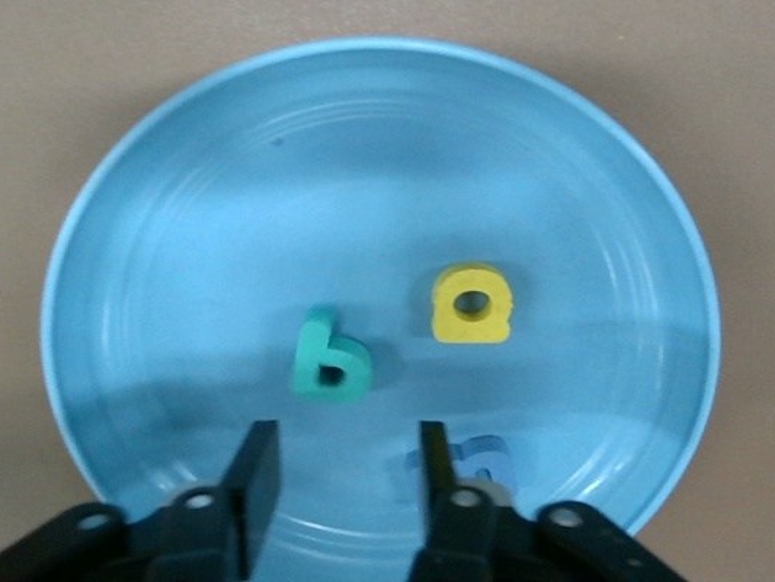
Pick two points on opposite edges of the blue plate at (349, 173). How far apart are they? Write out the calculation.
True size ~ 19.0 cm
Edges: (42, 309), (719, 309)
Size in pixels = 719 - 42 = 677 px
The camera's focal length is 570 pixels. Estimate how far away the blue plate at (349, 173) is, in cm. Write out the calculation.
Distance from the camera = focal length * true size / size in pixels = 570 * 19.0 / 677 = 16.0 cm
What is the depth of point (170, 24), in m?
0.161
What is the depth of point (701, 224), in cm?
17.9
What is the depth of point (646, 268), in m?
0.166
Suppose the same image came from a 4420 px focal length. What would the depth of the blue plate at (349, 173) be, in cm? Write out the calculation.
Distance from the camera = focal length * true size / size in pixels = 4420 * 19.0 / 677 = 124.0 cm
